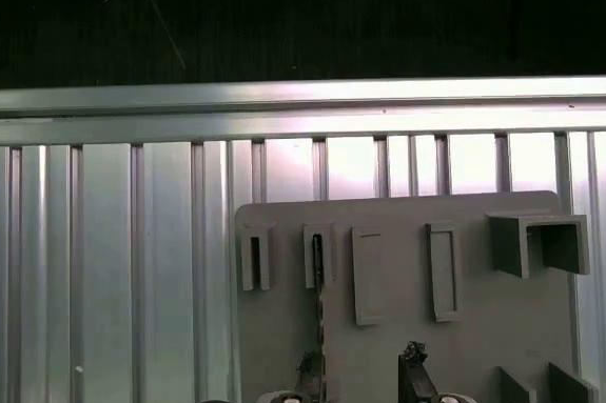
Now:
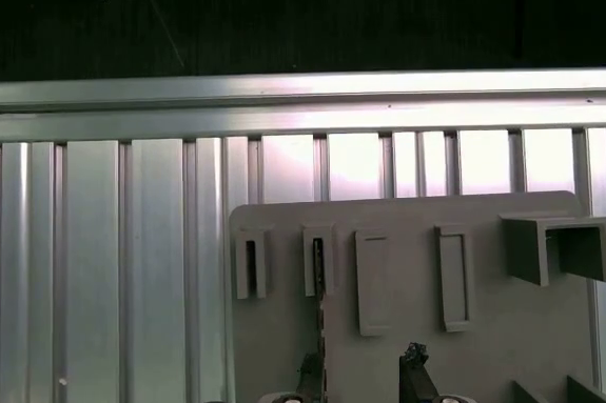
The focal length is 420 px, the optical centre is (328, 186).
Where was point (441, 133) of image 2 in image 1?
[432, 136]
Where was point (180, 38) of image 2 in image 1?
[181, 39]
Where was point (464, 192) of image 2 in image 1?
[453, 191]
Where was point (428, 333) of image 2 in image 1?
[420, 323]
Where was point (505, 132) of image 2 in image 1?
[492, 135]
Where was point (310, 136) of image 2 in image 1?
[310, 139]
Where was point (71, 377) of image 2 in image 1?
[87, 364]
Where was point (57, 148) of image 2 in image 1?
[73, 151]
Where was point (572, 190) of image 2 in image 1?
[554, 190]
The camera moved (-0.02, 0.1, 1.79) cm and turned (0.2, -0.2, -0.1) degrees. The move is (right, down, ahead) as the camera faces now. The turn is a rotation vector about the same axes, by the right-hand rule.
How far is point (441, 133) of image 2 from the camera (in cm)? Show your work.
Same point in image 1: (432, 136)
Lens distortion: small
Corrected for the turn = (432, 136) rotated by (-0.2, 0.2, 0.1) degrees = (434, 138)
Disparity in x = 434 − 441 = -7 px, too small to triangulate
Depth by eye ≈ 25.4 cm
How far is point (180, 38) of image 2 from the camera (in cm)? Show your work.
Same point in image 1: (181, 39)
Lens distortion: small
Corrected for the turn = (181, 39) rotated by (-0.2, 0.2, 0.1) degrees = (183, 41)
Disparity in x = 183 − 180 = 3 px, too small to triangulate
Depth by eye ≈ 100.6 cm
